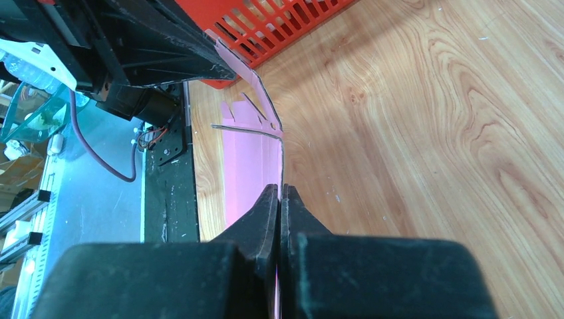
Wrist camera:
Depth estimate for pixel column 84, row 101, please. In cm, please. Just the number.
78.0
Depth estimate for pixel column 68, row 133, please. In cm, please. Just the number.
81.1
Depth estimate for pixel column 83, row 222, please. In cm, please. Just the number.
59.6
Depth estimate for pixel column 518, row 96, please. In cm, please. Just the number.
25.2
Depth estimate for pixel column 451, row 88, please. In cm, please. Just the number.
28.6
